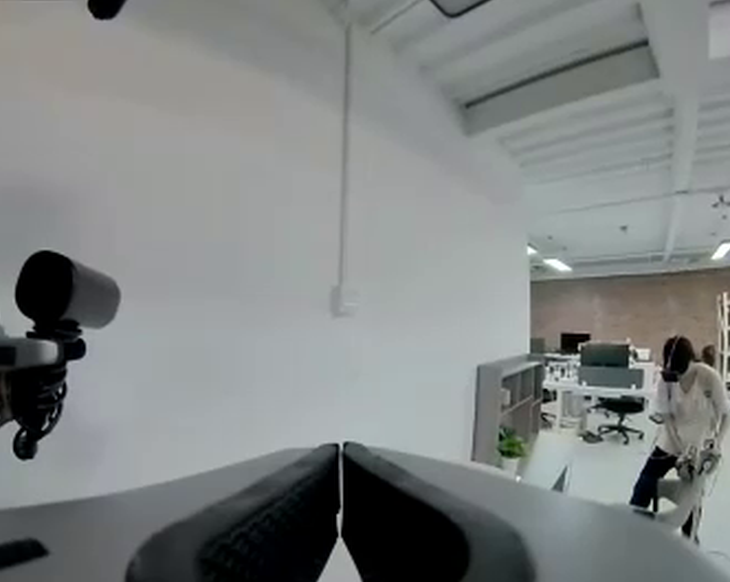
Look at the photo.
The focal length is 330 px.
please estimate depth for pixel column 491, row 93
Around 1.62 m.
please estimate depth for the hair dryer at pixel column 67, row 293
Around 0.24 m.
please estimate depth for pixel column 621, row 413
Around 3.24 m.
